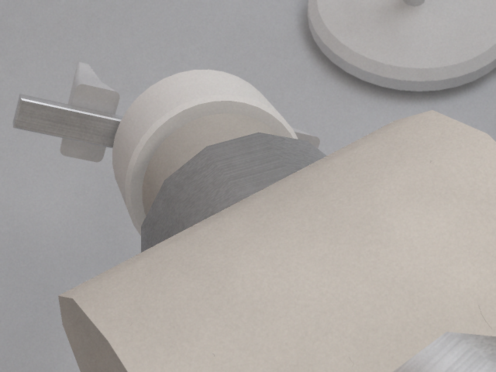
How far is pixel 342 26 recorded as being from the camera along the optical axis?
605 millimetres

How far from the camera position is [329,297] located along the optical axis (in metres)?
0.21

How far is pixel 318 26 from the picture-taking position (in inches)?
24.01

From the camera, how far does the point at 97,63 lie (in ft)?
2.02

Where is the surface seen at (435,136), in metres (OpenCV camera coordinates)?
(0.043, -0.012, 0.245)

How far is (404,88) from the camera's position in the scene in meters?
0.59

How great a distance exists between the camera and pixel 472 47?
592 mm

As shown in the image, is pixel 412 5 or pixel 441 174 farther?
pixel 412 5

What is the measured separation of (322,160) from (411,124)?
0.02 meters

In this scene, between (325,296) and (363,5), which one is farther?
(363,5)

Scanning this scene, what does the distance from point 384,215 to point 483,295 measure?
0.03 meters

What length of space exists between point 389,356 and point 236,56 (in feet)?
1.39

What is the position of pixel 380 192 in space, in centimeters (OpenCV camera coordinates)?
(2.9, 0.1, 23.0)

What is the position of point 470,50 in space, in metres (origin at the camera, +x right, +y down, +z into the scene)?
(0.124, -0.075, 0.591)

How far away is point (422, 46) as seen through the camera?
1.947 ft

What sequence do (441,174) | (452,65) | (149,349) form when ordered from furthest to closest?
(452,65), (441,174), (149,349)

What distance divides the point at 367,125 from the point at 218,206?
1.059ft

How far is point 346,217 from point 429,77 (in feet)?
1.22

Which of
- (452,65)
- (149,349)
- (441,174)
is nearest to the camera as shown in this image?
(149,349)

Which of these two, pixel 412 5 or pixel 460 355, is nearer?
pixel 460 355

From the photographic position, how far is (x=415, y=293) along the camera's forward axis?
0.22 m

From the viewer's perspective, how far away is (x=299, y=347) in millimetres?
208
